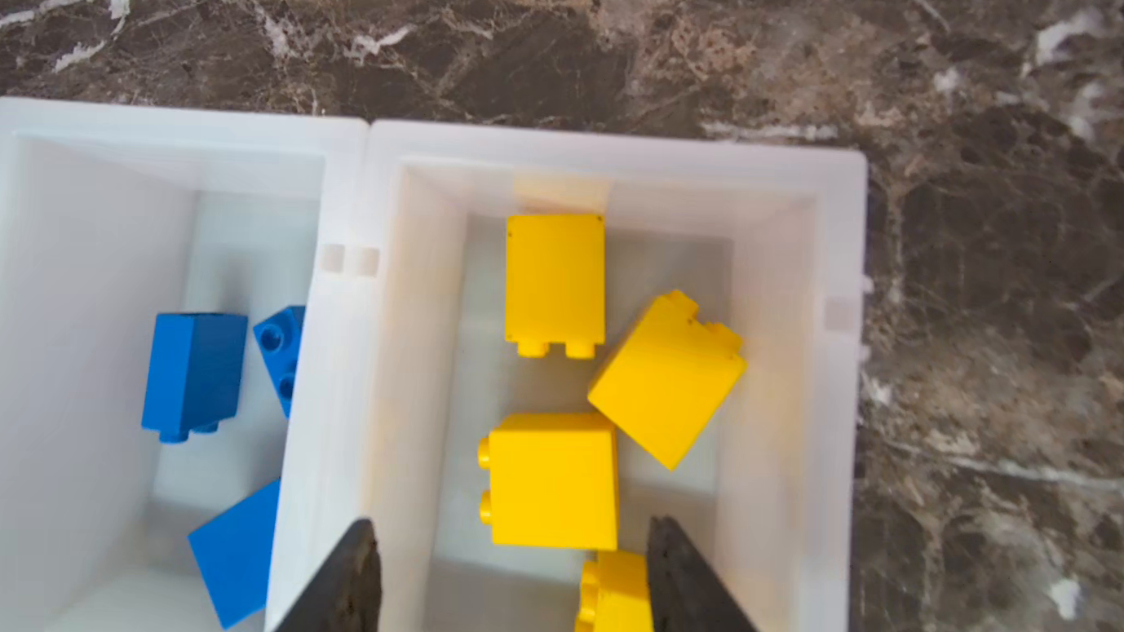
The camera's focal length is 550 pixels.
dist the yellow brick seen at (554, 298) to the blue lego seen at (201, 342) (inches):
5.1
the blue lego seen at (201, 342) est. width (inches):
1.3
the small yellow lego seen at (663, 383) camera range (inches):
6.6
distance from camera to the yellow brick seen at (554, 298) (inches):
6.9
